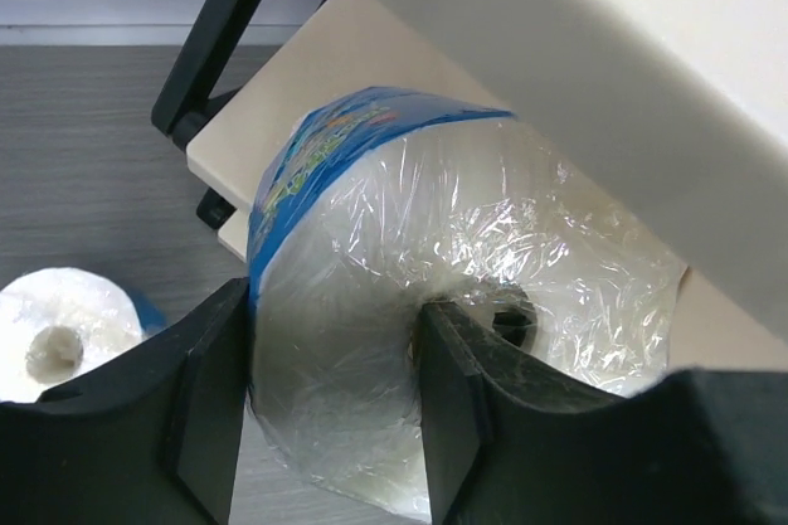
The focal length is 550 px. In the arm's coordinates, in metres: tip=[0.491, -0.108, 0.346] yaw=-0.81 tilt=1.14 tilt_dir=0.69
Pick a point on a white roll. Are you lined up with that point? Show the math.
White roll: at (56, 326)
Going straight down, the gripper lands at: (328, 291)
Error right in the image ≈ -0.144 m
Error up in the image ≈ 0.005 m (measured parallel to the ground, though from here the point appears below the landing spot)
Image right, in the arm's axes = (cos(yaw), sin(yaw)) = (cos(-0.81), sin(-0.81)) = (0.689, -0.724)
Image up, in the arm's axes = (-sin(yaw), cos(yaw)) = (0.724, 0.689)
Move = error right · image right + error up · image up = -0.144 · (0.689, -0.724) + 0.005 · (0.724, 0.689) = (-0.096, 0.108) m
Goal = tip + move = (0.491, -0.108) + (-0.096, 0.108) = (0.395, 0.000) m
Length of the move = √((-0.096)² + 0.108²) = 0.144 m
Lined up (within 0.02 m)? 0.144 ≥ 0.02, so no
